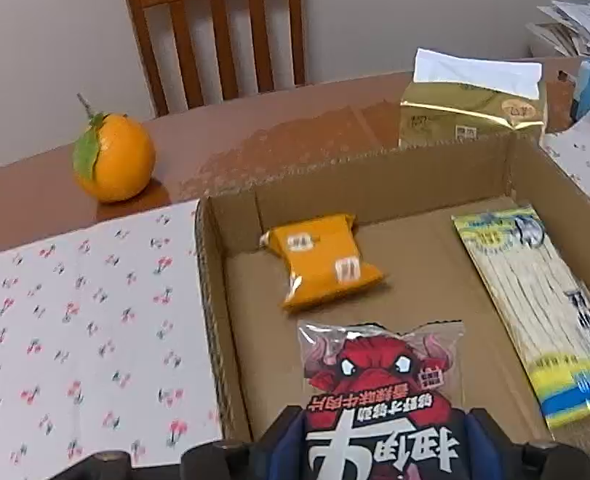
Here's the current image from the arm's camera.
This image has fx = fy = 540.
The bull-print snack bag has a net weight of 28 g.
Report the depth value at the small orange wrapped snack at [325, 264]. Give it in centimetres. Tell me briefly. Depth: 34.9 cm.
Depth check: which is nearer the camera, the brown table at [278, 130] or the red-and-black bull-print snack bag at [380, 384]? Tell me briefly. The red-and-black bull-print snack bag is the nearer one.
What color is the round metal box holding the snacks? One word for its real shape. Rectangular
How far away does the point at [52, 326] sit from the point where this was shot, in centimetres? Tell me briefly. Maybe 39.4 cm.
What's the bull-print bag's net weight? 28 g
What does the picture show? A gripper at a bull-print snack bag in an open cardboard box of snacks, with an orange fruit on the table behind.
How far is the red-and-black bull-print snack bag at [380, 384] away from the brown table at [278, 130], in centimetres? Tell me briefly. About 45.3 cm, straight-line.
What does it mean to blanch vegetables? Boil briefly, then chill in ice water
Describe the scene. An open cardboard box holding several packaged snacks sits on a table partly covered by a white cloth with a small red print. A gripper at the bottom of the view is at a snack bag with a red bull on it. An orange fruit with a green leaf, a gold package and a wooden chair are in the background.
